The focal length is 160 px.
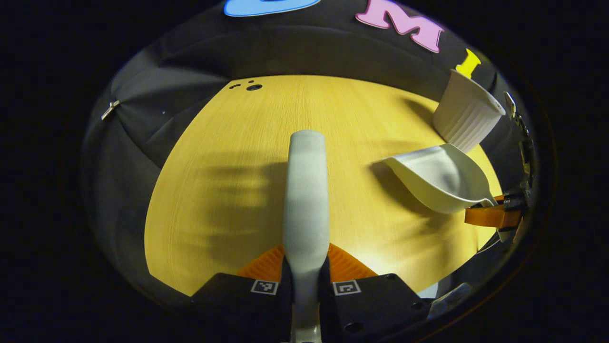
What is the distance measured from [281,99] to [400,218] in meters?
0.380

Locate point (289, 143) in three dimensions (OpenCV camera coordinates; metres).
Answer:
(-0.026, -0.061, 0.250)

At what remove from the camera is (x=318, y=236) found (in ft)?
0.342

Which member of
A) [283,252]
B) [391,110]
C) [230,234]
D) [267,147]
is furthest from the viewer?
[391,110]

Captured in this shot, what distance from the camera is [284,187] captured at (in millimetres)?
206

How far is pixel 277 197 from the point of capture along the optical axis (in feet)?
0.644

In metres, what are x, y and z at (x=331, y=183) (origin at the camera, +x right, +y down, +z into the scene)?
(0.038, 0.014, 0.212)

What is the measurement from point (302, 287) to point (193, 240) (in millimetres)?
167

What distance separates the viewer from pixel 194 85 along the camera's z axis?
0.374 m

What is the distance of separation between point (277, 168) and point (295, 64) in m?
0.449

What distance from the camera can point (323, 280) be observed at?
80 millimetres

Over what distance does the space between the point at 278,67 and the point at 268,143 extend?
39.4cm

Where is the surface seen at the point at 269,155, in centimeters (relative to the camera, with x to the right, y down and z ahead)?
(-5.6, -3.6, 23.4)

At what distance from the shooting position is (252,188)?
0.202m

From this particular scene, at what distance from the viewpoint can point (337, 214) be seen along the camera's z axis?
0.189m

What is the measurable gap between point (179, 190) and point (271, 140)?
0.192 m

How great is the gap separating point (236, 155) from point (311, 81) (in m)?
0.373

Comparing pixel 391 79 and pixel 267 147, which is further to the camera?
pixel 391 79

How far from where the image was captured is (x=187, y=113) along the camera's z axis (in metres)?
0.421

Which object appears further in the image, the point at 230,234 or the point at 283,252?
the point at 230,234

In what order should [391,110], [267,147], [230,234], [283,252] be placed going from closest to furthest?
1. [283,252]
2. [230,234]
3. [267,147]
4. [391,110]

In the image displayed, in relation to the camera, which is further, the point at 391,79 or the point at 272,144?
the point at 391,79

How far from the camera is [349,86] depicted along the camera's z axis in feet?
1.313
